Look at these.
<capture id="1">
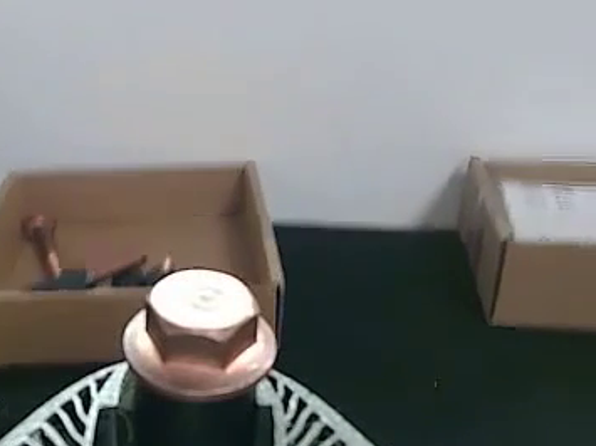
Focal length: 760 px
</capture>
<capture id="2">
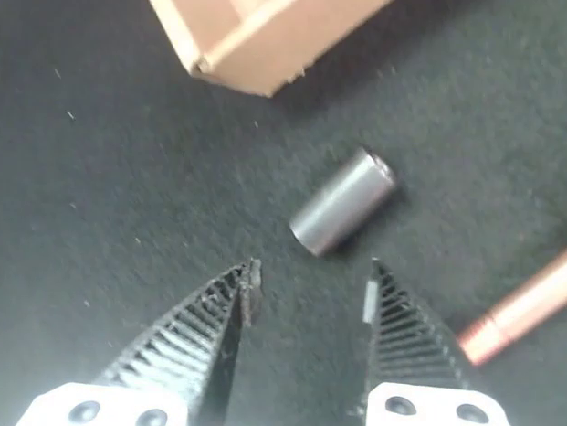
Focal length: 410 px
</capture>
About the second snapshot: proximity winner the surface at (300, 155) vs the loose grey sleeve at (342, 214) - The loose grey sleeve at (342, 214)
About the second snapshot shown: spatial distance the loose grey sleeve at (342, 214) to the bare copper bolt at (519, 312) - 6.0cm
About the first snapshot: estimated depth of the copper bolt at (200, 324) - 10.9cm
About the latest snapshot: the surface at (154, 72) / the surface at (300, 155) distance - 8.7cm
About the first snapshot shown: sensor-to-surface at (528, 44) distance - 45.1cm
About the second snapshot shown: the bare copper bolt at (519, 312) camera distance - 12.6cm
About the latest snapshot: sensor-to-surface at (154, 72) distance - 19.5cm
